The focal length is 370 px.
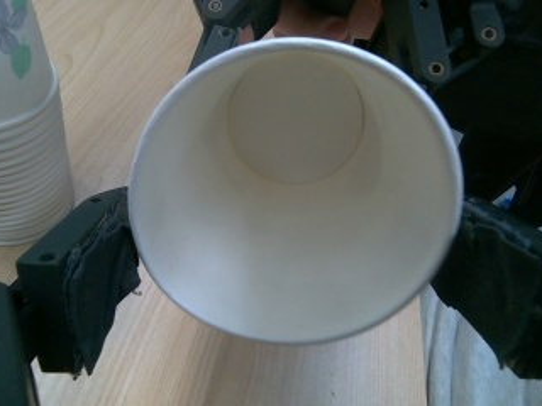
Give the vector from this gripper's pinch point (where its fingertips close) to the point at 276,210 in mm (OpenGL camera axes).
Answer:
(1, -1, -20)

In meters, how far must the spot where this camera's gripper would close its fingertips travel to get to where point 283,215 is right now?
0.018

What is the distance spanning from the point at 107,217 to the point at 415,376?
0.243 meters

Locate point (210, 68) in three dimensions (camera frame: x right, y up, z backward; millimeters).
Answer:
(-11, 25, -68)

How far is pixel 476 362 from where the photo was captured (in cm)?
25.5

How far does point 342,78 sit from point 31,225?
0.195 metres

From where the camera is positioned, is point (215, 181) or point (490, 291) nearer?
point (490, 291)

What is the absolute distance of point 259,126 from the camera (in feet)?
0.454

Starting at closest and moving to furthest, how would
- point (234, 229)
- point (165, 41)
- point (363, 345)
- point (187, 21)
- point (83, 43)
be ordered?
1. point (234, 229)
2. point (363, 345)
3. point (83, 43)
4. point (165, 41)
5. point (187, 21)

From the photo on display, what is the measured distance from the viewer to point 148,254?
0.078m

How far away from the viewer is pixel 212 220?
10.7 cm

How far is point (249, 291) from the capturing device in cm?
9.4

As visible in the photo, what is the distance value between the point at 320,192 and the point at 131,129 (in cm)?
21.6

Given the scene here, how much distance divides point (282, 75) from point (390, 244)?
0.065 m

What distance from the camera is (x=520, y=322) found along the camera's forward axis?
2.91 inches

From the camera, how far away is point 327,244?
110 mm

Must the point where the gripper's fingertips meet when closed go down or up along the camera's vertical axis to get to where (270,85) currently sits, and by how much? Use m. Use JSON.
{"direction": "up", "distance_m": 0.042}

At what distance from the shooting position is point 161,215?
86 millimetres

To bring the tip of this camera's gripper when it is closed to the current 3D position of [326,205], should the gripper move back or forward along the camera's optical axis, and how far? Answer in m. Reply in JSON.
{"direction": "forward", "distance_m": 0.019}

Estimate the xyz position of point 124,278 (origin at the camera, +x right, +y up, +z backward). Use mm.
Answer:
(-36, -18, -87)

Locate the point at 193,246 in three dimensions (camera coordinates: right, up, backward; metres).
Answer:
(-0.020, -0.011, -0.094)

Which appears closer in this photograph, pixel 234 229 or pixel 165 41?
pixel 234 229

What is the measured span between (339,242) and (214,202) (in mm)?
40

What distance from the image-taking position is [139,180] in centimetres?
7.4

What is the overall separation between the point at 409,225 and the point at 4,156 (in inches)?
6.90

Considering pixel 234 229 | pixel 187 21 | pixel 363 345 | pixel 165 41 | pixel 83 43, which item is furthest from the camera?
pixel 187 21
